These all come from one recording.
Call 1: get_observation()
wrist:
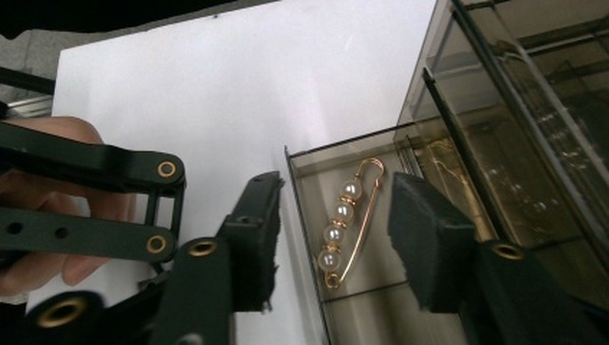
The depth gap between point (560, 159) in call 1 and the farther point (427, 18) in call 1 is sixteen centimetres.
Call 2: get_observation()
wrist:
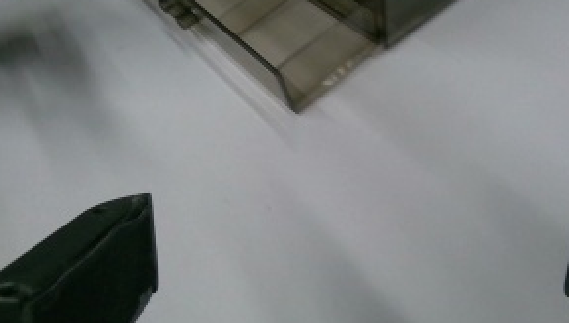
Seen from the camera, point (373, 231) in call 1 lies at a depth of seventeen centimetres.
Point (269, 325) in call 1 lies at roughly sixteen centimetres from the camera.
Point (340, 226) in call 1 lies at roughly eighteen centimetres from the camera.
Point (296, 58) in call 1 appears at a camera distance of twenty-three centimetres.
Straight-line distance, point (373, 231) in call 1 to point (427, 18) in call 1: seventeen centimetres.
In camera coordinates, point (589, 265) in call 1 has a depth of seven centimetres.
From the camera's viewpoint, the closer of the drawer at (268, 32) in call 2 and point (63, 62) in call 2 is the drawer at (268, 32) in call 2.
